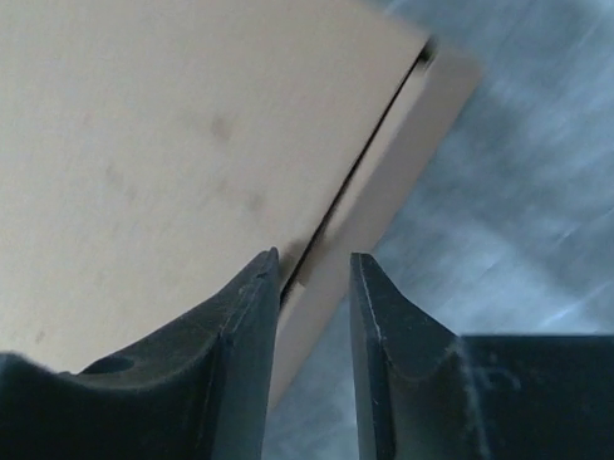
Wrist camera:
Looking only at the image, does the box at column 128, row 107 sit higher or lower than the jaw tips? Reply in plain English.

In the image, the box at column 128, row 107 appears higher than the jaw tips.

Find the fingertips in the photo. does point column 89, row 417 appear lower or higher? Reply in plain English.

In the photo, point column 89, row 417 appears lower than the fingertips.

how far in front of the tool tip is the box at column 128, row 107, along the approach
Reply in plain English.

Looks like 48 mm.

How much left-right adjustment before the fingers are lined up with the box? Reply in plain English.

Should be 59 mm to the left.

